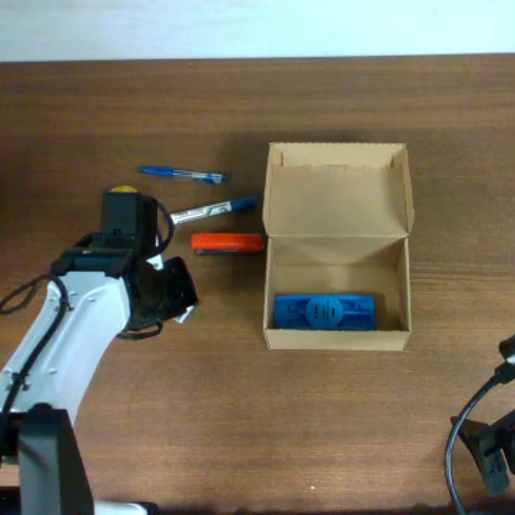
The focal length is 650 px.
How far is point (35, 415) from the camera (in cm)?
43.9
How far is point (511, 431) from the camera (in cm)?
53.9
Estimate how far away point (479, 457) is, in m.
0.550
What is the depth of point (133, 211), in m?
0.688
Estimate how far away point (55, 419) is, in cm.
43.5
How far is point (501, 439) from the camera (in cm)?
54.4
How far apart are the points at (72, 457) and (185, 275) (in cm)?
36.7
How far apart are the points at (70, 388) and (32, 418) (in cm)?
5.8
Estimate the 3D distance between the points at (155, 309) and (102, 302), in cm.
18.5
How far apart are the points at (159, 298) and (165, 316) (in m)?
0.054
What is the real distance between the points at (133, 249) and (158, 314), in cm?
15.7
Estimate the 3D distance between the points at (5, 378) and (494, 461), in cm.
39.5
